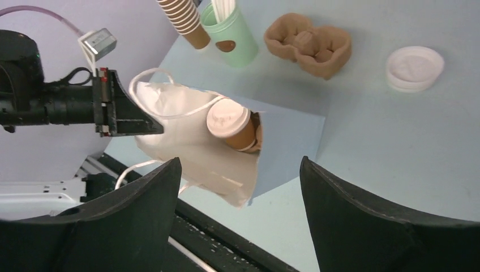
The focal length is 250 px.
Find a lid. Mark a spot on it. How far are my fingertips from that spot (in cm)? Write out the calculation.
Where the fingertips would meet: at (239, 164), depth ≈ 14.9 cm
Lid: at (415, 63), depth ≈ 47.7 cm
Ahead = object depth − fingertip depth = 47.7 − 14.9 = 32.8 cm
Right of the fingertips ≈ 34.5 cm
Down from the fingertips ≈ -16.0 cm
Straight-line distance = √(ahead² + right² + down²) = √(32.8² + 34.5² + (-16.0)²) = 50.2 cm
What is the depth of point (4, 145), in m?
0.642
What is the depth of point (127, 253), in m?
0.079
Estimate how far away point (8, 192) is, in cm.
46.1
